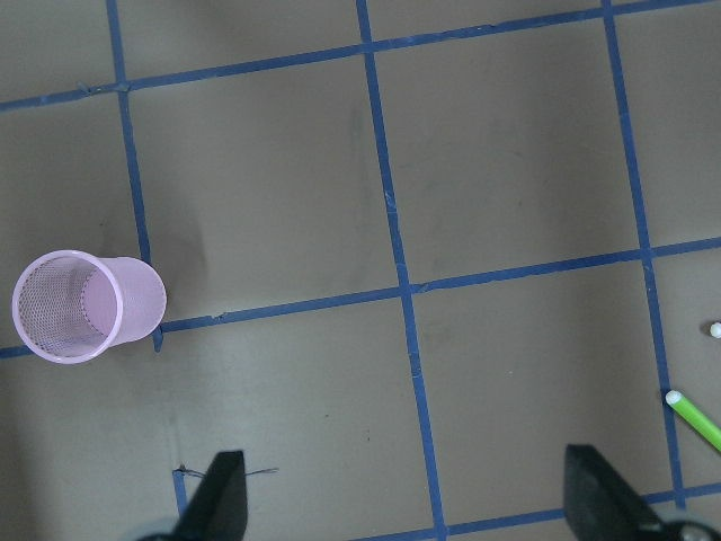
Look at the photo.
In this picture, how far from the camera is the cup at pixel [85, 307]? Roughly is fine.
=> 51 cm.
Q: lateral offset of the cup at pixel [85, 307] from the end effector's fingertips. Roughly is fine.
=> 28 cm to the left.
